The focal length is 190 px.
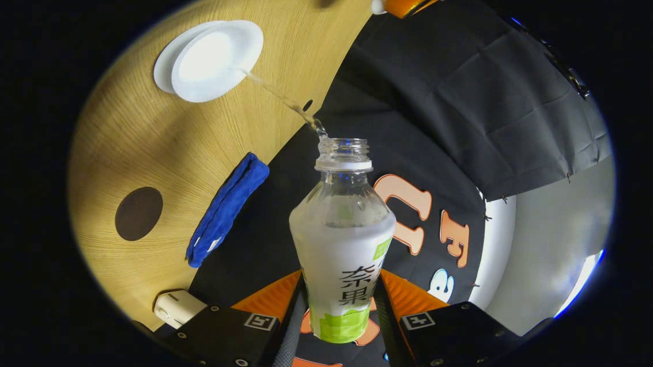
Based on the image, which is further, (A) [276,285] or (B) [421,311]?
(A) [276,285]

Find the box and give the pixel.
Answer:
(177,307)

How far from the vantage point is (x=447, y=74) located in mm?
618

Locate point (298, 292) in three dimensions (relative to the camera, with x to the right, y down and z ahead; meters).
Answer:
(-0.019, 0.079, 0.098)

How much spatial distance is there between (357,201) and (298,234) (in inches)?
1.41

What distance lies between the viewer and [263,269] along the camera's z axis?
55.2 cm

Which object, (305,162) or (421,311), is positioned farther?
(305,162)

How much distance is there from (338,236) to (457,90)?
108.6 cm

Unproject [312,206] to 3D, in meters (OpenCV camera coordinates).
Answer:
(-0.008, 0.014, 0.096)

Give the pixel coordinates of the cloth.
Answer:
(227, 206)

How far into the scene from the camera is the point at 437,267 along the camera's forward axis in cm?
71.4

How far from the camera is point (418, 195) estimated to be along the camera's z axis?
79.6 cm

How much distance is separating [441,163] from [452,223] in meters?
0.393

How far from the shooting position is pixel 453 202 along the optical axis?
0.884 metres

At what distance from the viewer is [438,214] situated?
0.814m

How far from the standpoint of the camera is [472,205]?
37.43 inches

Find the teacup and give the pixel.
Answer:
(213, 62)

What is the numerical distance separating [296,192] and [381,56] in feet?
2.768

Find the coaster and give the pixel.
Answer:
(138, 214)

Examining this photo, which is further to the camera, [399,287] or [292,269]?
[292,269]

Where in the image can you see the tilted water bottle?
(342, 246)

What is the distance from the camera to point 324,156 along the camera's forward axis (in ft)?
0.317
